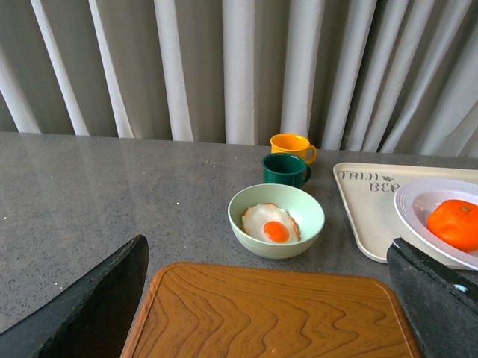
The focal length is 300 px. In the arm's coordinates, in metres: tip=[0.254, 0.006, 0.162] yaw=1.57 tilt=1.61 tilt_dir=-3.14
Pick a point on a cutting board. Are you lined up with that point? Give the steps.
Cutting board: at (269, 314)
Going straight down, the gripper lands: below the picture
Gap right in the picture ≈ 0.031 m
Gap up in the picture ≈ 0.137 m
Picture right, in the arm's axes = (cos(yaw), sin(yaw)) = (cos(1.57), sin(1.57)) = (0.001, 1.000)
Picture up, in the arm's axes = (-sin(yaw), cos(yaw)) = (-1.000, 0.001)
Move = gap right × picture right + gap up × picture up = 0.031 × (0.001, 1.000) + 0.137 × (-1.000, 0.001) = (-0.137, 0.031) m
Target = tip + move = (0.254, 0.006) + (-0.137, 0.031) = (0.117, 0.037) m
Distance to move = √((-0.137)² + 0.031²) = 0.140 m
Lined up (within 0.02 m)? 0.140 ≥ 0.02, so no
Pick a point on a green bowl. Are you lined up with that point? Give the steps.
Green bowl: at (276, 250)
Going straight down, the gripper lands: below the picture
Gap right in the picture ≈ 0.043 m
Gap up in the picture ≈ 0.200 m
Picture right, in the arm's axes = (cos(yaw), sin(yaw)) = (cos(1.57), sin(1.57)) = (0.001, 1.000)
Picture up, in the arm's axes = (-sin(yaw), cos(yaw)) = (-1.000, 0.001)
Move = gap right × picture right + gap up × picture up = 0.043 × (0.001, 1.000) + 0.200 × (-1.000, 0.001) = (-0.200, 0.043) m
Target = tip + move = (0.254, 0.006) + (-0.200, 0.043) = (0.054, 0.049) m
Distance to move = √((-0.200)² + 0.043²) = 0.205 m
Lined up (within 0.02 m)? 0.205 ≥ 0.02, so no
